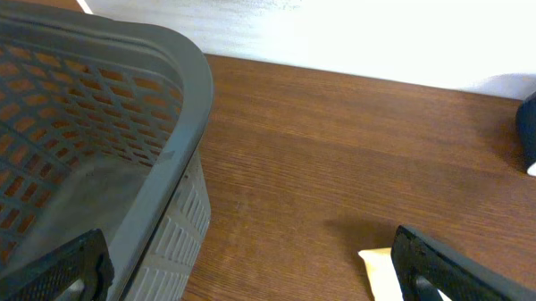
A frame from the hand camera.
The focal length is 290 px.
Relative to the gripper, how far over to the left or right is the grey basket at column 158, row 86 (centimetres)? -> Left by 8.0 centimetres.
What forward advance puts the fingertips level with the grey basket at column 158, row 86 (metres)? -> 0.174 metres.
